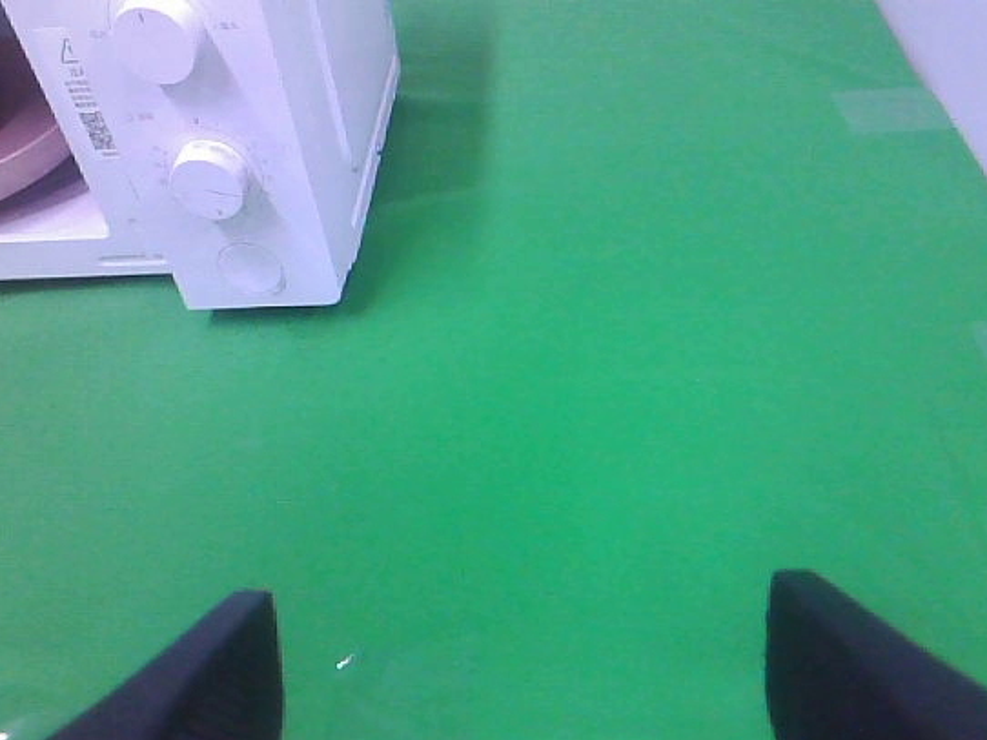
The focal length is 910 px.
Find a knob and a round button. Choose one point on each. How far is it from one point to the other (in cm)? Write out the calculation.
Knob: pixel (155, 35), depth ≈ 39.4 cm
Round button: pixel (248, 265), depth ≈ 50.3 cm
Gap in the image plane ≈ 8.2 cm
Depth gap = 50.3 - 39.4 = 10.9 cm
Straight-line distance = √(gap in the image plane² + depth gap²) = √(8.2² + 10.9²) = 13.6 cm
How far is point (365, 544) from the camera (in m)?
0.430
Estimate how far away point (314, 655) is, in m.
0.393
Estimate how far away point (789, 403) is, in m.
0.476
